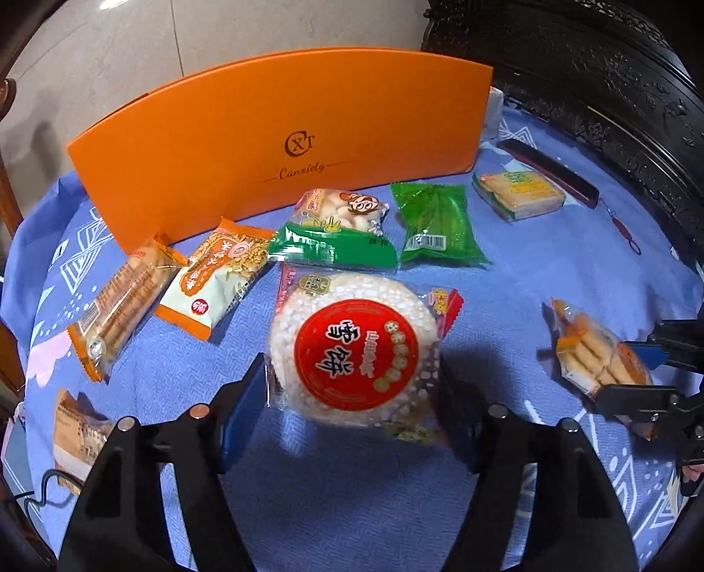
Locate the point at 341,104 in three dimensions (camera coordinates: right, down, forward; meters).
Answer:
(-0.004, -0.122, 0.149)

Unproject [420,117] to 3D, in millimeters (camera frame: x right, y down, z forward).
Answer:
(56, -134, 174)

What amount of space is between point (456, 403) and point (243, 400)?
0.236ft

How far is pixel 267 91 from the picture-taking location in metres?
0.12

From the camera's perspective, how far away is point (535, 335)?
12.9 cm

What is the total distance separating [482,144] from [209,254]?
0.33m

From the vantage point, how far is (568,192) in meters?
0.24

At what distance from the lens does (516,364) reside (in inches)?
4.71

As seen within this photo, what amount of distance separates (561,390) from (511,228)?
0.13m

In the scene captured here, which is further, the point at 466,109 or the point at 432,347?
the point at 466,109

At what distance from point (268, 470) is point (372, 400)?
2.22 inches

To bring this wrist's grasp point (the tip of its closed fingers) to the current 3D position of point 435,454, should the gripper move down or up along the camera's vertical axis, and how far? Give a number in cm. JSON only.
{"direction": "down", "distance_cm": 3.6}

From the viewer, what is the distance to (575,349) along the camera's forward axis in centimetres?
9.4

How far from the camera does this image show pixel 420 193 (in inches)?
6.06

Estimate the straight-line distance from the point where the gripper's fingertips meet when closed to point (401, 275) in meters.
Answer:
0.06

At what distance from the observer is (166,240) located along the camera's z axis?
0.576 feet

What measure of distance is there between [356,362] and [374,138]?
16.0 centimetres

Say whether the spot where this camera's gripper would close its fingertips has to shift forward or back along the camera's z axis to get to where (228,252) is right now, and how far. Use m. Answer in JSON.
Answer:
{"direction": "forward", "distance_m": 0.026}

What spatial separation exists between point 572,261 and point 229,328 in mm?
253

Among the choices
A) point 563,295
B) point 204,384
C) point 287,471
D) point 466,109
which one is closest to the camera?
point 287,471

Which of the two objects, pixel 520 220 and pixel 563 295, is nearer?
pixel 563 295

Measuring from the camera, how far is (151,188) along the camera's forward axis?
139 millimetres

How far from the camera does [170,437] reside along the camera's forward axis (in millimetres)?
62

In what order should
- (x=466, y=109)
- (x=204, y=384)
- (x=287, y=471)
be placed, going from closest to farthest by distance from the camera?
(x=287, y=471) → (x=204, y=384) → (x=466, y=109)

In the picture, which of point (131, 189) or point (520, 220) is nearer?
point (131, 189)

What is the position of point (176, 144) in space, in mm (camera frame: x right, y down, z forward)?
(-107, -91, 126)

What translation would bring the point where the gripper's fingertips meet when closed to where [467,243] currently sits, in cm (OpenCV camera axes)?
(7.0, -6.2, 1.6)
